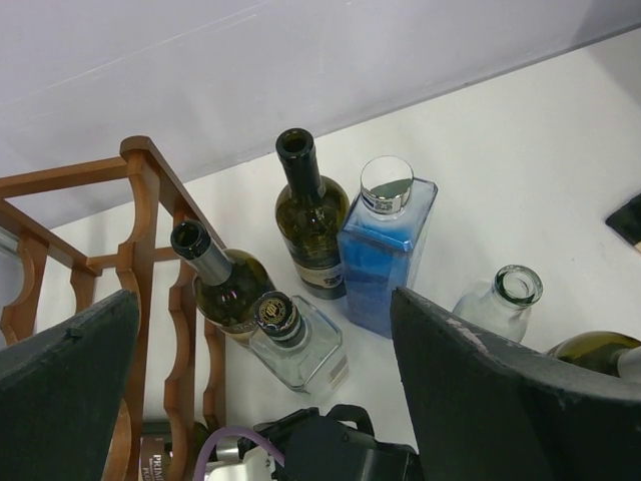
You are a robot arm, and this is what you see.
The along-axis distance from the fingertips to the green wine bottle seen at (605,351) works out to 2.0 in.
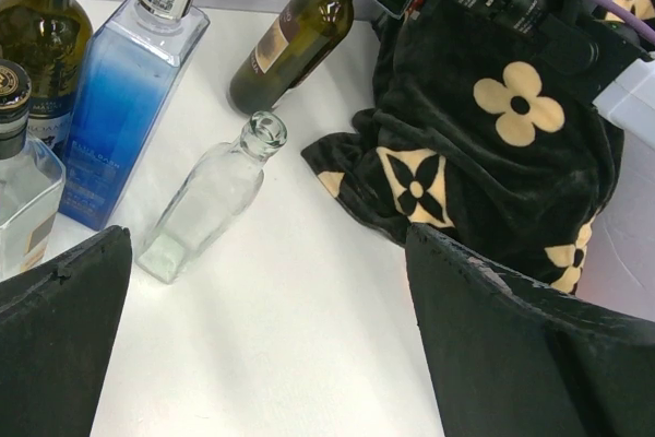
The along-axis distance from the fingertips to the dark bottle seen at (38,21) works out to 8.7 in.
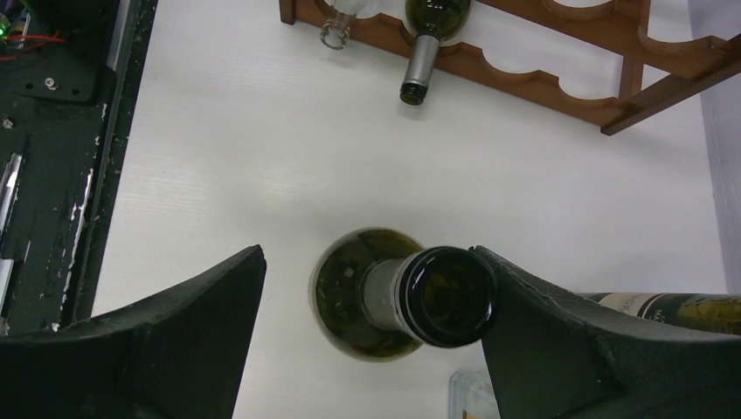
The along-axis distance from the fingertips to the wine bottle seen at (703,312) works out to 1.1 in.
